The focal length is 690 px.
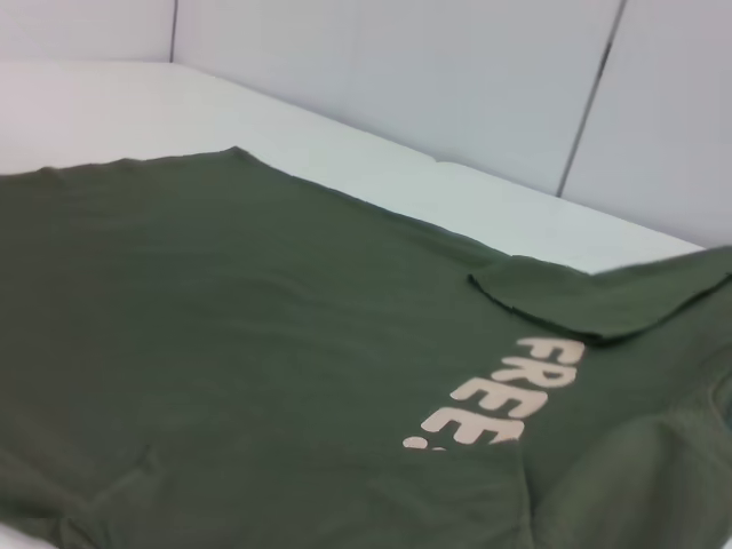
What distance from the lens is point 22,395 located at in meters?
0.358

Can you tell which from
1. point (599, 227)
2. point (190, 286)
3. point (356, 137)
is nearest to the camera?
point (190, 286)

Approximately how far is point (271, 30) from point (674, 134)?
65.1 centimetres

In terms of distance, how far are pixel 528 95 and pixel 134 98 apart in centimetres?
55.4

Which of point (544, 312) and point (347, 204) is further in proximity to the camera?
point (347, 204)

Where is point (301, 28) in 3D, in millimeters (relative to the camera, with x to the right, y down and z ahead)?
(-91, -402, 1124)

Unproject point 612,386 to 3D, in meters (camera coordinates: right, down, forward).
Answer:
(0.172, 0.073, 0.476)

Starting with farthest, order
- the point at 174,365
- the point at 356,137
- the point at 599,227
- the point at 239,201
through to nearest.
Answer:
the point at 356,137 → the point at 599,227 → the point at 239,201 → the point at 174,365

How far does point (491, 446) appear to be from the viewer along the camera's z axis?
1.260 ft

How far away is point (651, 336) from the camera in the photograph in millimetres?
553

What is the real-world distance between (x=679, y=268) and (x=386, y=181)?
0.348 meters

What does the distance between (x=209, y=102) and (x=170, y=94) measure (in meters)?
0.058

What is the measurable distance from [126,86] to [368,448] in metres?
0.871

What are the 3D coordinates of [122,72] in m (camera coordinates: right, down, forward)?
(-0.384, -0.336, 1.147)

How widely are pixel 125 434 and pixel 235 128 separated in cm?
67.8

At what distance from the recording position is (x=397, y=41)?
3.400 ft

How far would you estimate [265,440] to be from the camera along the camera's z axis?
0.354 m

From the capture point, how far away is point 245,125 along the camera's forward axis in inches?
38.96

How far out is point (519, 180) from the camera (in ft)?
3.229

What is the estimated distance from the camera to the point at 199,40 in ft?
4.115

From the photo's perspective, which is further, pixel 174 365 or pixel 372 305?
pixel 372 305

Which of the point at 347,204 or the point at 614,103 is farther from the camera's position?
the point at 614,103

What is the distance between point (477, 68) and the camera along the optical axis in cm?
97.9
